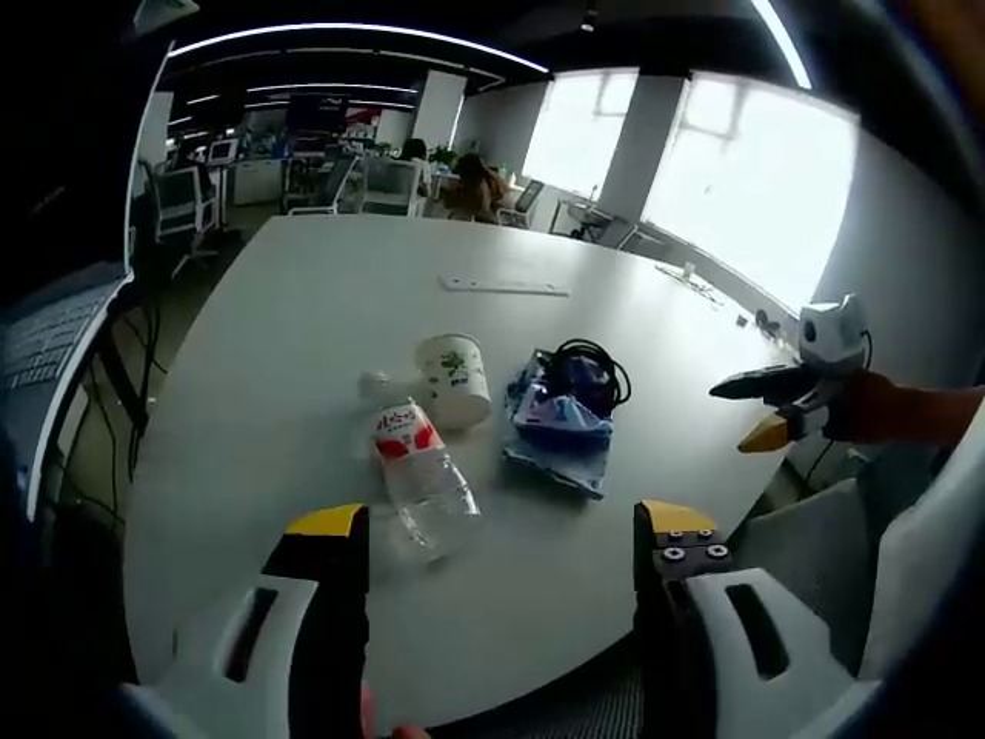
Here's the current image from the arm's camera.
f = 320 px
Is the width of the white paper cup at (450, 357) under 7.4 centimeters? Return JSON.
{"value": true}

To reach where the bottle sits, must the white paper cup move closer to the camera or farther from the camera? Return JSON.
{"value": "closer"}

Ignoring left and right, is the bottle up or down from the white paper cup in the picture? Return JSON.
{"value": "down"}

